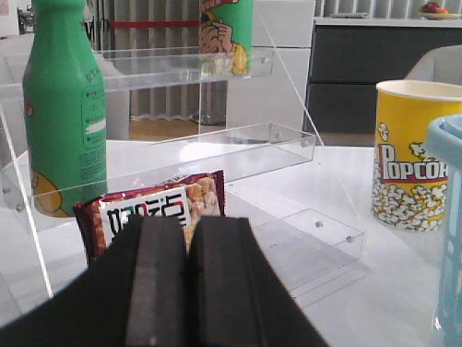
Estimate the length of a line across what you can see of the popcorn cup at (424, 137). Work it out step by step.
Real size ≈ 19.9 cm
Opposite edges: (414, 231), (430, 82)
Size in pixels = √((430 − 414)² + (231 − 82)²) = 150 px
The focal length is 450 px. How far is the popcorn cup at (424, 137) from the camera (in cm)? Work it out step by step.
Depth = focal length × real size / size in pixels = 450 × 19.9 / 150 = 59.7 cm
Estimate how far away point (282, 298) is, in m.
0.082
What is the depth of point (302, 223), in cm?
60.1
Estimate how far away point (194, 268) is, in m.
0.093
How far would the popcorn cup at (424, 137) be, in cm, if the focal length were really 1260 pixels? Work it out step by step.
Depth = focal length × real size / size in pixels = 1260 × 19.9 / 150 = 167.2 cm
